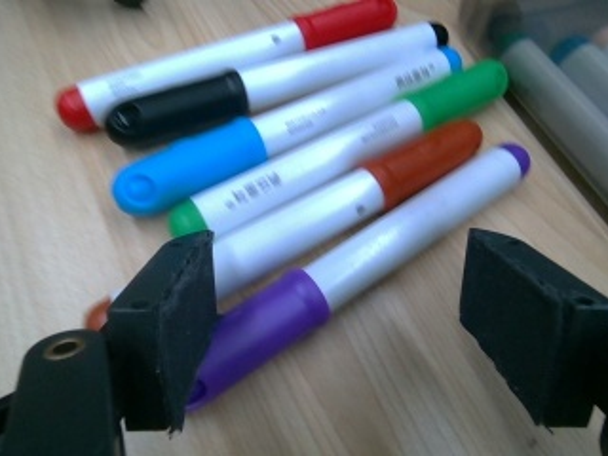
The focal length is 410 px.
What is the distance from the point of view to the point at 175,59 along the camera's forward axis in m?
0.144

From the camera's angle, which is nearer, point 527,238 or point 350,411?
point 350,411

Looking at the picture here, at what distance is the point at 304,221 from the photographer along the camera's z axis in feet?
0.387

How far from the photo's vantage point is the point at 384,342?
0.117m

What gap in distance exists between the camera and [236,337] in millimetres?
100

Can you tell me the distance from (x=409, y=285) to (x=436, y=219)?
0.022 metres

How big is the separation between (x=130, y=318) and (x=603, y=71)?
173 mm

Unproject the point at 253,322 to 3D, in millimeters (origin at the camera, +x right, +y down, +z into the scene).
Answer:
(-12, 23, 102)

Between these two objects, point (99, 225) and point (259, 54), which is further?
point (259, 54)

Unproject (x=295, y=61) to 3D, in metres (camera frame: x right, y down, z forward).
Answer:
(-0.003, -0.060, 0.148)

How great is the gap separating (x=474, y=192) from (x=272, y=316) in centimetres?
7.4

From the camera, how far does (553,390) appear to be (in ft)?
0.221

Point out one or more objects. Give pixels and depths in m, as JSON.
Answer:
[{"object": "purple marker", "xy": [358, 276], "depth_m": 0.112}, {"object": "box", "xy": [603, 122], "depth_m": 0.140}]

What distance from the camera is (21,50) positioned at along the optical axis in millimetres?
161

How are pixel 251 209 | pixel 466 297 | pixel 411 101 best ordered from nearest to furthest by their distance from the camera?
pixel 466 297
pixel 251 209
pixel 411 101

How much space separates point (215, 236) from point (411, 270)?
0.198ft

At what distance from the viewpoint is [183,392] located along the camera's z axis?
0.069 metres

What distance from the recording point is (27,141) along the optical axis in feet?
0.463
